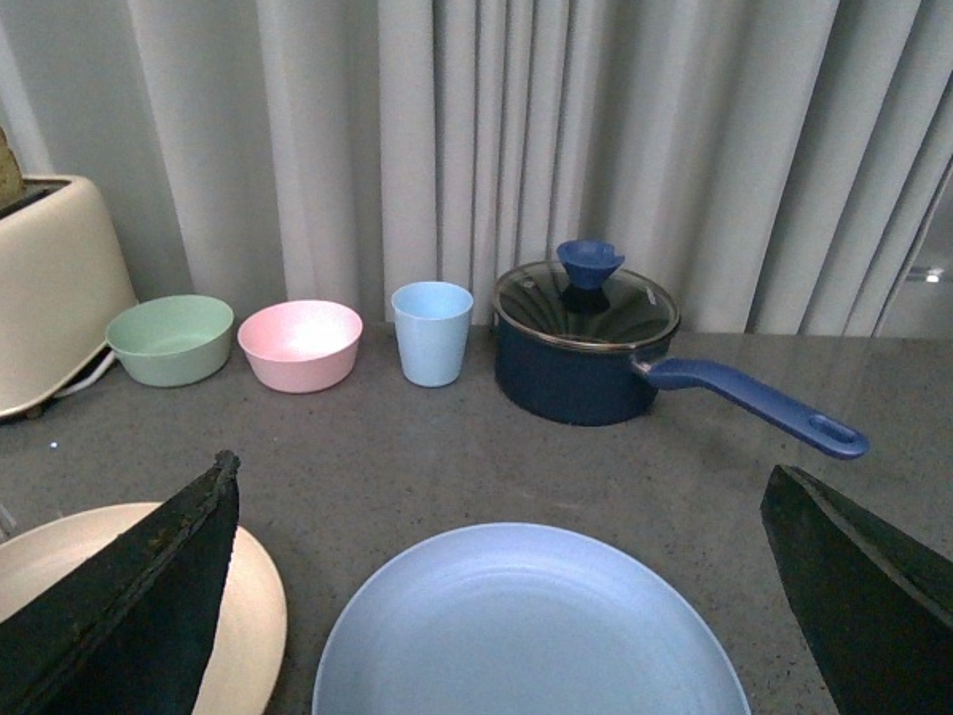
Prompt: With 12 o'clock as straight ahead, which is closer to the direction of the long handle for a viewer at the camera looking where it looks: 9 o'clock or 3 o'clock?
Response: 3 o'clock

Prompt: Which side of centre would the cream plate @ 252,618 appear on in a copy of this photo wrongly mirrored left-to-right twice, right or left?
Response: left

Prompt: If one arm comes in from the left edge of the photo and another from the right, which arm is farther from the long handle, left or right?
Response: left

